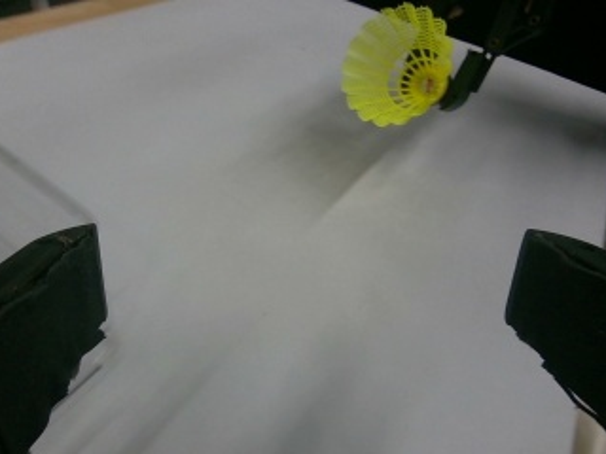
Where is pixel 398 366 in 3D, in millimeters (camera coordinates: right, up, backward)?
(47, -69, -208)

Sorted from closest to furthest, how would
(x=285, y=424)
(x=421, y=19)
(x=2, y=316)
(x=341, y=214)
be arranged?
(x=2, y=316) → (x=285, y=424) → (x=421, y=19) → (x=341, y=214)

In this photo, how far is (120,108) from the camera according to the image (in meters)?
0.309

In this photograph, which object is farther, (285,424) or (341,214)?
(341,214)

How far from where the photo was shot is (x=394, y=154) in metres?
0.335

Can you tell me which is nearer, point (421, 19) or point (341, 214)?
point (421, 19)

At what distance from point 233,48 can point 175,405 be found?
358mm

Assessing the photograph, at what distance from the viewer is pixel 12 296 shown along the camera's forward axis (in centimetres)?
5.8

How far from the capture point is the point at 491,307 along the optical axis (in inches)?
9.70

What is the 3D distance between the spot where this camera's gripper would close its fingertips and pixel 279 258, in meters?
0.126

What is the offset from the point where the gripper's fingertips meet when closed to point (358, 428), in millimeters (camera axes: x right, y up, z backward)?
(25, -81, -69)

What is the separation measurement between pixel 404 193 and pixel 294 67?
190 millimetres

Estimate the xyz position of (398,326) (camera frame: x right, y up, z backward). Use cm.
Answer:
(5.0, -5.3, -22.4)

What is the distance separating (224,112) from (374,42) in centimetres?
13.8

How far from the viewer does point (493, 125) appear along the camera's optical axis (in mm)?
401

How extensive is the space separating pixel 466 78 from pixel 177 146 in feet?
0.650

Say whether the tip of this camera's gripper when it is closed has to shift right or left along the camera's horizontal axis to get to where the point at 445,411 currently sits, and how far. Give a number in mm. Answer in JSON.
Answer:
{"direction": "right", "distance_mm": 67}

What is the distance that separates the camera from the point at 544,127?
41.5 centimetres

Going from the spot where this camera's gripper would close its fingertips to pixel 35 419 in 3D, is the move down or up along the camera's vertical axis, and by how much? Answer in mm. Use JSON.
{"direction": "down", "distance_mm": 23}

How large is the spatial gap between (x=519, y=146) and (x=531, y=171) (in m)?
0.035

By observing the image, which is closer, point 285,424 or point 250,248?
point 285,424

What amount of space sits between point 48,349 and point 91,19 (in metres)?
0.457

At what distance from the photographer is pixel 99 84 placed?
0.329 m

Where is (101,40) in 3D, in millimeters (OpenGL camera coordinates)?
(-196, 182, -382)

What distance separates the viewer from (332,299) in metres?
0.226

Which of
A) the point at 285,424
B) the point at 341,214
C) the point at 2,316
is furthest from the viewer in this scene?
the point at 341,214

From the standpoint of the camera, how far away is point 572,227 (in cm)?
31.3
